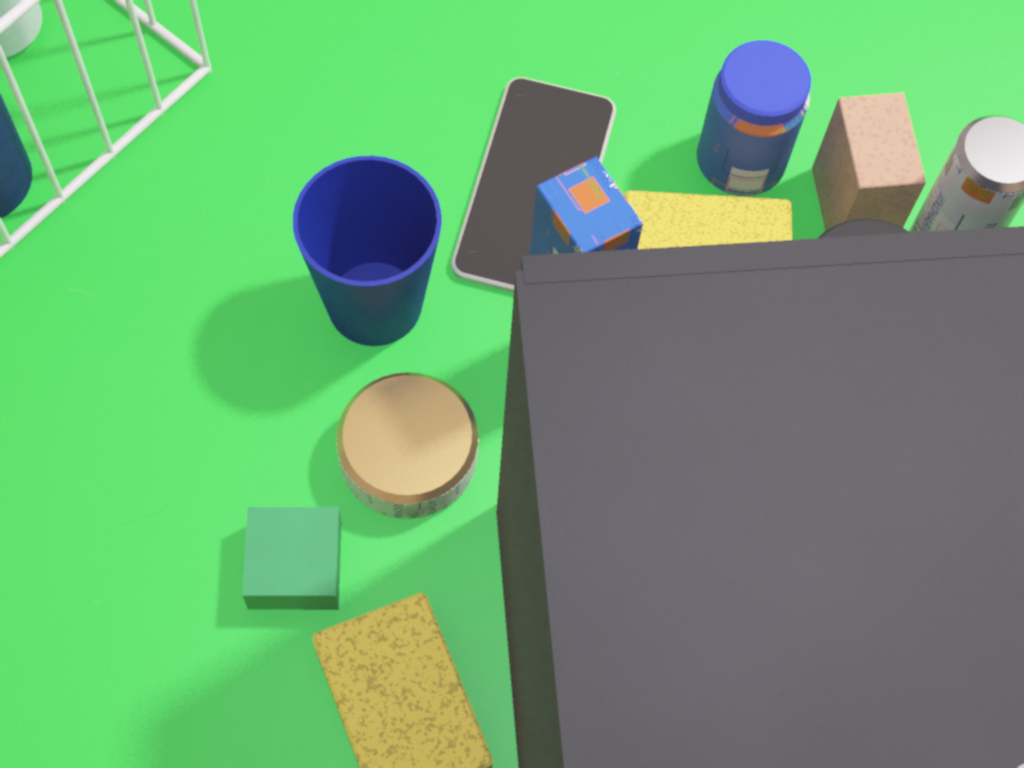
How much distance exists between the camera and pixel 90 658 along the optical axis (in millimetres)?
959

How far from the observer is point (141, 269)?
1.062m

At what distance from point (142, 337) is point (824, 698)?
555mm

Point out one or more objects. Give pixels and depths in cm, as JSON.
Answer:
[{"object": "can", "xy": [407, 445], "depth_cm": 98.2}, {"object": "phone", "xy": [520, 161], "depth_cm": 109.5}]

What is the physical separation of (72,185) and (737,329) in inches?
21.35

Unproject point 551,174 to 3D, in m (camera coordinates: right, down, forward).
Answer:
(0.026, -0.139, 1.092)

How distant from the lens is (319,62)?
1.131 meters

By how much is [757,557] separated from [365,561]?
0.374 metres

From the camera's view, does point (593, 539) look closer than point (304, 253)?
Yes

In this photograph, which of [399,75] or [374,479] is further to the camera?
[399,75]

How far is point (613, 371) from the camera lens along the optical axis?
2.288 feet

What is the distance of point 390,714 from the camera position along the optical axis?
924 mm

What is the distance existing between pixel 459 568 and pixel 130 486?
0.206 m

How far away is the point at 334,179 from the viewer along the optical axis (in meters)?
0.981

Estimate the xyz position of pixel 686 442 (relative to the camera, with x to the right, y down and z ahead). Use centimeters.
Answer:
(7.2, 2.4, 68.6)

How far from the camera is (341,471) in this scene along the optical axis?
1.011 m

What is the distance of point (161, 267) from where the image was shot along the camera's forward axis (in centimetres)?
106.3
